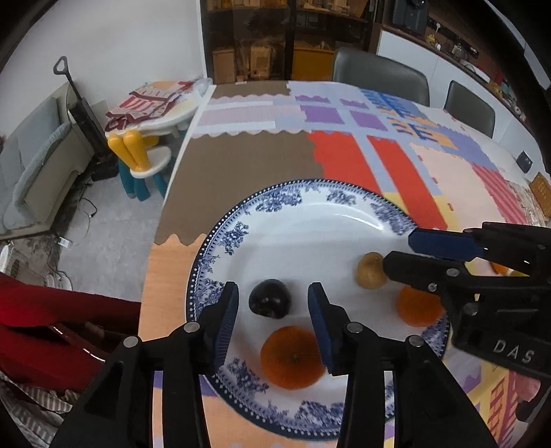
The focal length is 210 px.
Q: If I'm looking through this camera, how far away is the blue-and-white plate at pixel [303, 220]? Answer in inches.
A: 7.3 in
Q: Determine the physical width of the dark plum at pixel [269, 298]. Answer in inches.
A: 1.1 in
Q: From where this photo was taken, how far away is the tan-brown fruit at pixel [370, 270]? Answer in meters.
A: 0.142 m
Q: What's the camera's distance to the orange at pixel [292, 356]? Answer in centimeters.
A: 10.0 cm
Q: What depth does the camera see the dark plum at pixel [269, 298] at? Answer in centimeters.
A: 12.9 cm
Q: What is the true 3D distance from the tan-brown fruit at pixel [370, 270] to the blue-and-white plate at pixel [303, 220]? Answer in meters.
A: 0.073 m
